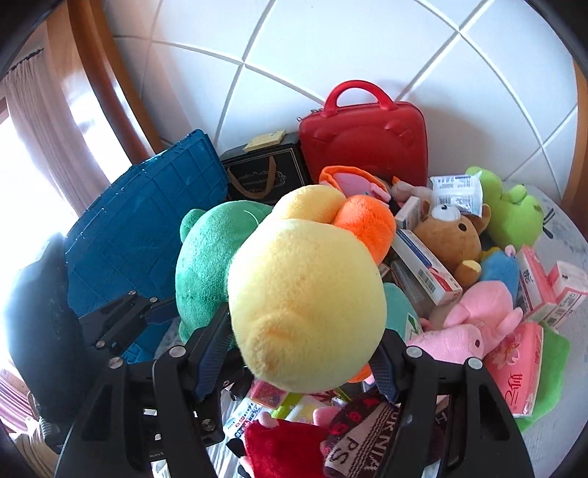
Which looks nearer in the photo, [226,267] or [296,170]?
[226,267]

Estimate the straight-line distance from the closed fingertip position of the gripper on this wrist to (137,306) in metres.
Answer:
0.13

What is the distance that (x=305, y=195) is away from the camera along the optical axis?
0.11 meters

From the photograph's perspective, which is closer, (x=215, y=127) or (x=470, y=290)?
(x=470, y=290)

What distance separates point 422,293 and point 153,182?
19.17 inches

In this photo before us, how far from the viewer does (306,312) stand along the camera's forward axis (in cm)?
6.7

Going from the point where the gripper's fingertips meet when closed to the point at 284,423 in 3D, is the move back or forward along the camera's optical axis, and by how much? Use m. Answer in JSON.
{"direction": "forward", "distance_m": 0.064}

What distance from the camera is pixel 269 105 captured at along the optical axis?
56.1 cm

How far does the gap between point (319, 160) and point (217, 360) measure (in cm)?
48.2

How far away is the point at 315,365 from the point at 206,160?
0.54m

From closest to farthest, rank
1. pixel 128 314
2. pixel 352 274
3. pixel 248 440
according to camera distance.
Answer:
1. pixel 352 274
2. pixel 128 314
3. pixel 248 440

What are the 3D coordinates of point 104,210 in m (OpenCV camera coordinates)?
(-0.333, -0.067, 0.289)

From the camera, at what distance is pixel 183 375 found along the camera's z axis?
64 millimetres

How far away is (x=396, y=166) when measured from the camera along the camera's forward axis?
1.404 ft

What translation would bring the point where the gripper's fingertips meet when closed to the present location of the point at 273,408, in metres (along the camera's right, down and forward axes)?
(-0.027, 0.174, 0.114)

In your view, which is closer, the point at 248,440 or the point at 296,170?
the point at 248,440

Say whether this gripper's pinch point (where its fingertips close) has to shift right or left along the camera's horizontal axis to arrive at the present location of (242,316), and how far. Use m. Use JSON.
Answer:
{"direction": "left", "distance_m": 0.019}

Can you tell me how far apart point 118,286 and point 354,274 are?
0.41 metres

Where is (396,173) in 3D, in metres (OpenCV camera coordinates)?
(0.225, -0.164, 0.438)

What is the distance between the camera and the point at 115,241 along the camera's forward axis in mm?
301

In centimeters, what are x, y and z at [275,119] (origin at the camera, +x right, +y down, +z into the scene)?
(-5.4, -38.4, 59.1)

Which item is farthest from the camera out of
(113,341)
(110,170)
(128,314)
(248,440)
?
(110,170)

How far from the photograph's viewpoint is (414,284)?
25.6cm

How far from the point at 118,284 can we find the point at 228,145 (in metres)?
0.58

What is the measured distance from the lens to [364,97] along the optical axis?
0.44m

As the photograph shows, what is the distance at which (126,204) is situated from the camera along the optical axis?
12.55 inches

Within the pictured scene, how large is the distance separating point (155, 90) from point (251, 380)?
37.41 inches
